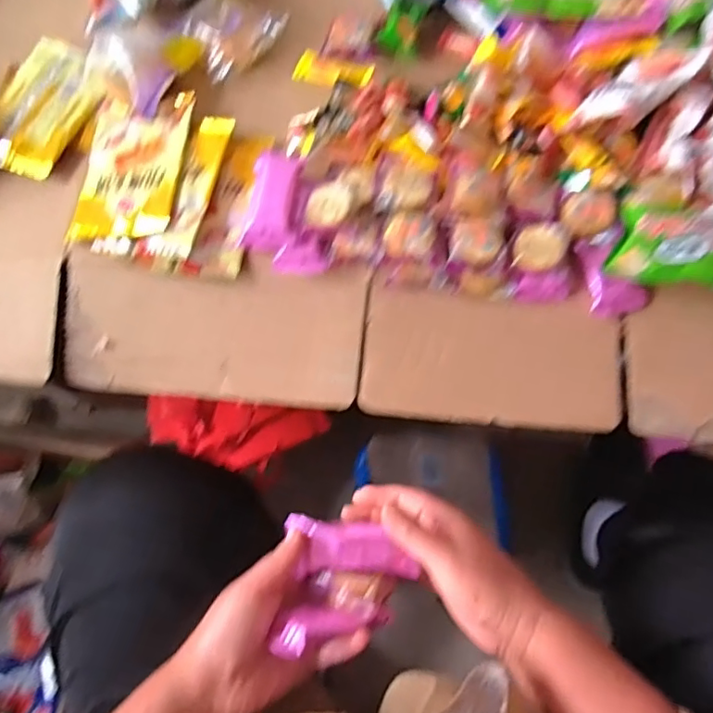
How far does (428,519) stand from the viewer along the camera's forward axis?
1.366 feet

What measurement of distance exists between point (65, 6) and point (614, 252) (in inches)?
28.02

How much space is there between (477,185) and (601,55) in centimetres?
23.0

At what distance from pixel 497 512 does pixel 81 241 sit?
0.58 meters

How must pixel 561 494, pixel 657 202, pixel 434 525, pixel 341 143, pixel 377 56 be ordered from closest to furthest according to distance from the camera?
pixel 434 525 → pixel 657 202 → pixel 341 143 → pixel 377 56 → pixel 561 494

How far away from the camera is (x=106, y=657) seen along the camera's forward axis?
0.42 m

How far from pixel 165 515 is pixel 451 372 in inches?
10.59

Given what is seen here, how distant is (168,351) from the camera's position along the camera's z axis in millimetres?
511

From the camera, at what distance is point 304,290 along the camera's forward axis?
50.3cm

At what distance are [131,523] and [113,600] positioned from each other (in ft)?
0.19

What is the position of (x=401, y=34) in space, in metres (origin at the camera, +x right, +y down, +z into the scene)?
(0.046, -0.328, 0.568)

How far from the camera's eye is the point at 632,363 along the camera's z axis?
1.586ft

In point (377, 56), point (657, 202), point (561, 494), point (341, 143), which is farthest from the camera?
point (561, 494)

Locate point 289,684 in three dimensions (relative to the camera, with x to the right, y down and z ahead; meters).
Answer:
(-0.048, 0.233, 0.395)

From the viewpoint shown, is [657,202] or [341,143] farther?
[341,143]

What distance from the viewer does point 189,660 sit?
37.6cm

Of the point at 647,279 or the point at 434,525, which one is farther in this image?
the point at 647,279

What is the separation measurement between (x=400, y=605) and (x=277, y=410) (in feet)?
1.09

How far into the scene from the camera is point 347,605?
15.93 inches

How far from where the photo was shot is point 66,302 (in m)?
0.52

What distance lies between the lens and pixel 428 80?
57.5 centimetres

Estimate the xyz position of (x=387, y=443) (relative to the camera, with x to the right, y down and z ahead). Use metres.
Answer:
(0.043, 0.120, 0.772)

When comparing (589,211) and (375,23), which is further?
(375,23)
